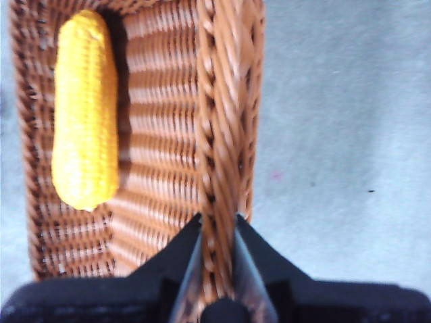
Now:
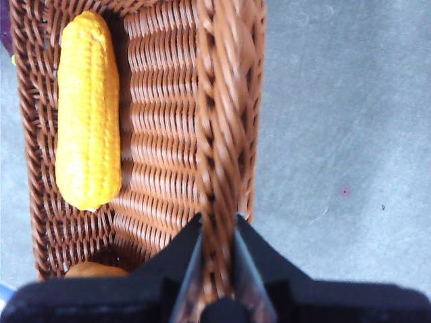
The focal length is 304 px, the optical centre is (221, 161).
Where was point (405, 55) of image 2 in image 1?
[305, 39]
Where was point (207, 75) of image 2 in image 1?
moved
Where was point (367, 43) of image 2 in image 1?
[269, 36]
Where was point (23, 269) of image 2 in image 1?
hidden
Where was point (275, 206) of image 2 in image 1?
hidden
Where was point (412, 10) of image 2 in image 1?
out of view
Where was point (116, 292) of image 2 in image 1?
on the gripper
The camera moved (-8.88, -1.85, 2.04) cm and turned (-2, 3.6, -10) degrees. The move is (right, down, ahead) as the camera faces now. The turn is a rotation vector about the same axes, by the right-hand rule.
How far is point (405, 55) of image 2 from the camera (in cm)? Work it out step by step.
In image 1: (305, 39)
Lens distortion: small
Without the rotation = (305, 39) rotated by (2, -3.6, 10) degrees = (306, 44)
Parallax in x = 306 - 405 = -99 px
Pixels from centre = 306 - 221 = 85 px
Depth = (focal length * move right - pixels from centre * move ahead) / parallax = (304 * (-8.88) - 85 * 2.04) / (-99) = (-2699.52 - 173.4) / (-99) = -2872.92 / (-99) = 29.0 cm
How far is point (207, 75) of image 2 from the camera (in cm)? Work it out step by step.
In image 1: it moved, so can't triangulate
Depth: about 11.2 cm
